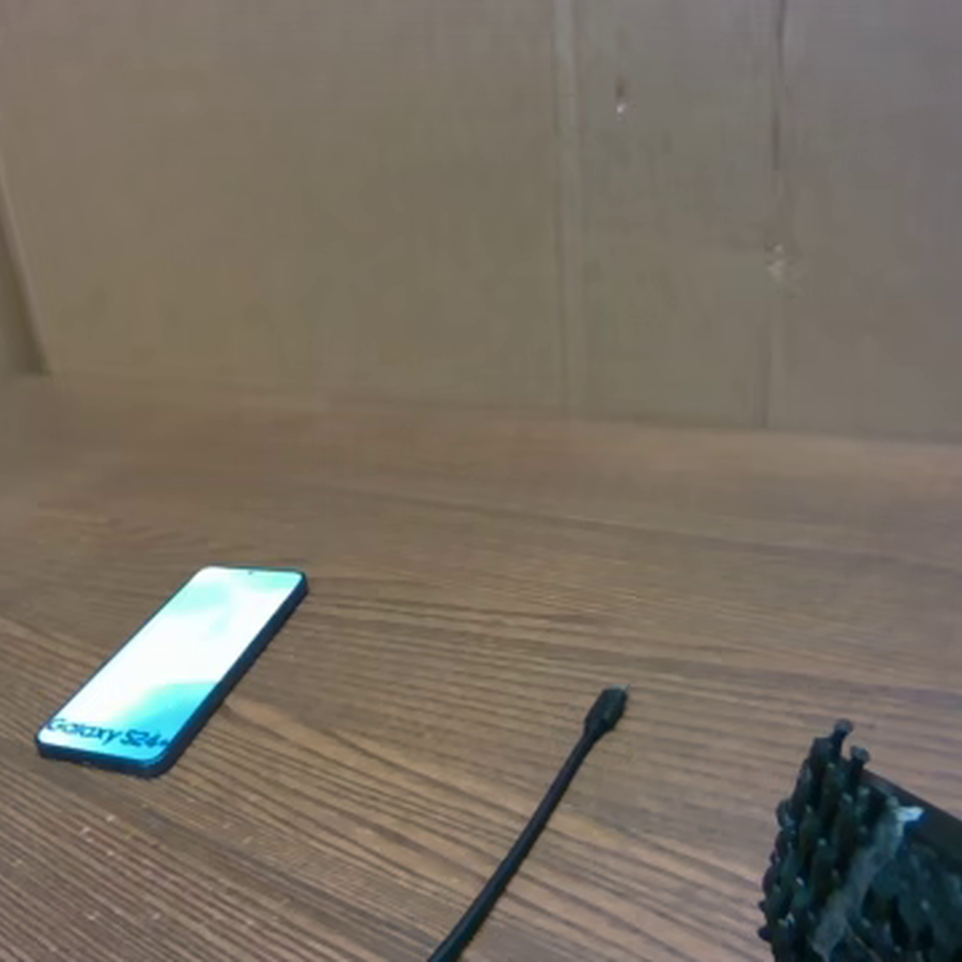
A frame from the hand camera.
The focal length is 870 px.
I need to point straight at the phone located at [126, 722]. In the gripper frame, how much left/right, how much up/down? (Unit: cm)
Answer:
11.7 centimeters left, then 20.2 centimeters down.
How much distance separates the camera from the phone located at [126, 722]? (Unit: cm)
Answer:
Approx. 40.6 centimeters.
